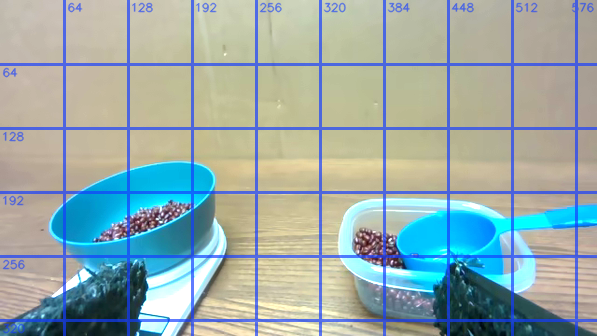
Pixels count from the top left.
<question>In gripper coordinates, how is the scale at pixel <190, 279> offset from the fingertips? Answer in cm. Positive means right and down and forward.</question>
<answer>(-11.4, 17.2, 17.0)</answer>
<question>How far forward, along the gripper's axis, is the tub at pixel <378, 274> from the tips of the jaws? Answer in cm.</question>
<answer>11.6</answer>
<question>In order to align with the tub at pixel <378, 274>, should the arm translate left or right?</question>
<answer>right</answer>
